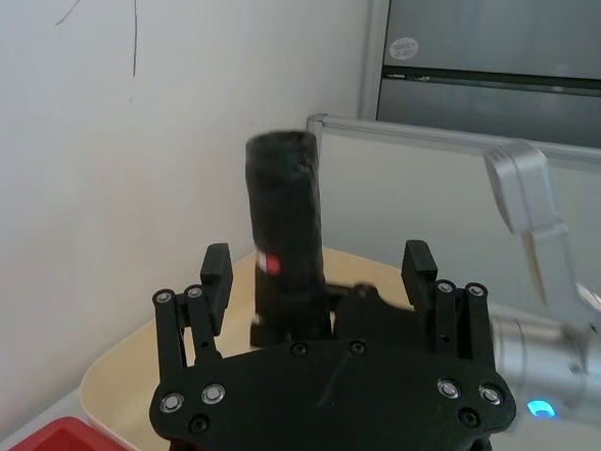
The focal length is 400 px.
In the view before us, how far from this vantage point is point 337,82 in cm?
84.7

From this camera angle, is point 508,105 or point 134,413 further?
point 508,105

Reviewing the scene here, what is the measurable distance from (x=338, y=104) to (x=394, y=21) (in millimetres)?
213

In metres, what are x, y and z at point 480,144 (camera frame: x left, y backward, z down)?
(-0.301, -0.663, -0.135)

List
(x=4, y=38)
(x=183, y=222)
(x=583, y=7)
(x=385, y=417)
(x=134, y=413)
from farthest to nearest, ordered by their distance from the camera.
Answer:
(x=583, y=7) → (x=183, y=222) → (x=134, y=413) → (x=4, y=38) → (x=385, y=417)

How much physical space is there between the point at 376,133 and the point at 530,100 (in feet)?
1.20

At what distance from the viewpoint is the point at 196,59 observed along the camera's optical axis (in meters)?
0.47

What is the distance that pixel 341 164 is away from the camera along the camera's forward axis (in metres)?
0.78

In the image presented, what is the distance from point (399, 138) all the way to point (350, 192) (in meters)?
0.14

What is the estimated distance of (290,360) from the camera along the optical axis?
0.12 metres

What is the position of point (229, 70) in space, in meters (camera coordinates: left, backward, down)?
(0.094, -0.530, -0.206)

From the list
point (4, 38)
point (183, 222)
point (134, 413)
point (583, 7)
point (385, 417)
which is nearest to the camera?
point (385, 417)

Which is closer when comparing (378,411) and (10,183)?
(378,411)

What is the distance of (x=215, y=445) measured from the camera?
95 mm

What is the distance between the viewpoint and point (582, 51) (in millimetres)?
758

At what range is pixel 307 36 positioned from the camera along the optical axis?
0.67m

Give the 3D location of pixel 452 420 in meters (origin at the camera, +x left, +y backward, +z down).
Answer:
(-0.037, -0.098, 0.048)

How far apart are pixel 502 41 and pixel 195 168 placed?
680 millimetres

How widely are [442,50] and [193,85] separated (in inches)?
23.66

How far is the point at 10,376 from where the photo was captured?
365mm

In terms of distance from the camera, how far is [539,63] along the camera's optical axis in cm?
79.0

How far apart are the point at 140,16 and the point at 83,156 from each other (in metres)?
0.15

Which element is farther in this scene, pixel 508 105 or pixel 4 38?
pixel 508 105
